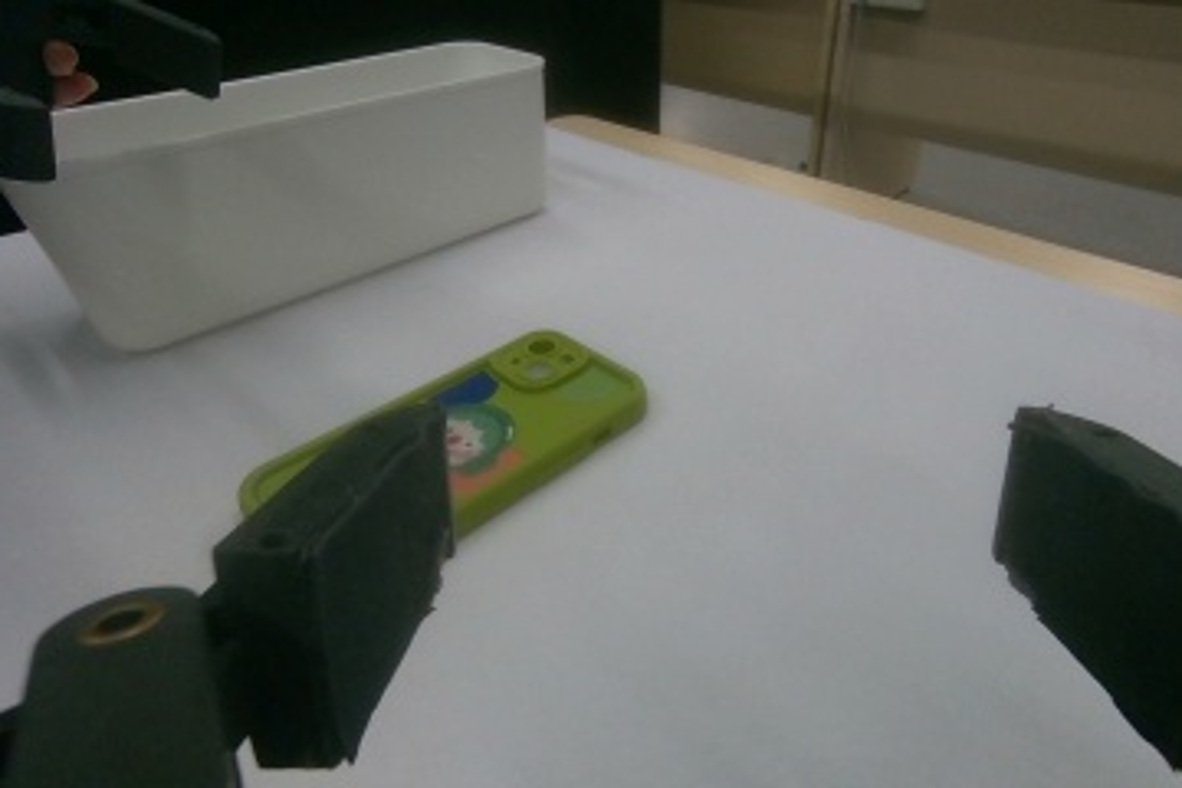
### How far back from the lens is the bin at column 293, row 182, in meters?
Approx. 0.365 m

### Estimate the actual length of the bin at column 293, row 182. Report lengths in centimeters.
Approx. 26.3 cm

